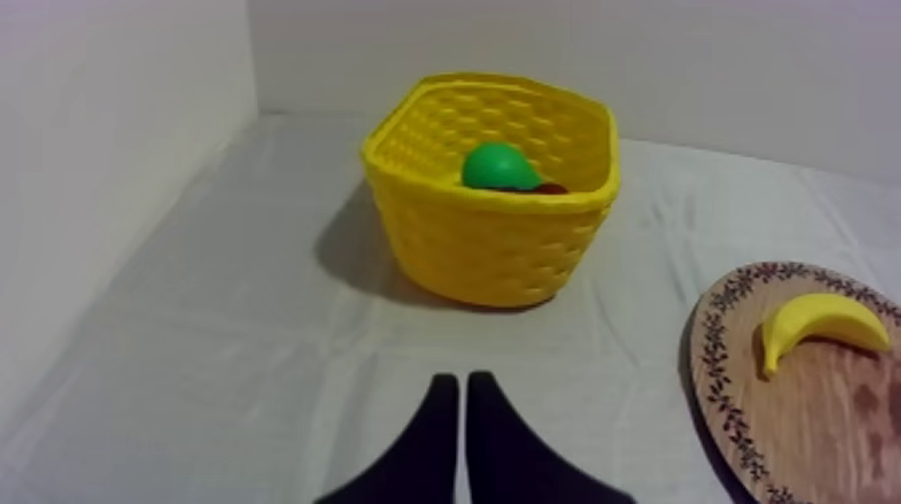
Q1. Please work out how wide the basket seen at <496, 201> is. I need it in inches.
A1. The basket seen at <496, 201>: about 6.8 inches.

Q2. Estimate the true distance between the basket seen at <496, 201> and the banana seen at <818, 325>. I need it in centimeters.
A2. Roughly 28.7 centimeters in a straight line.

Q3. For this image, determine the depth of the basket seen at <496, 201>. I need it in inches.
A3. Maybe 12.3 inches.

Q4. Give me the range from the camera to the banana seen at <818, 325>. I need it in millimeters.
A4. Roughly 341 millimeters from the viewpoint.

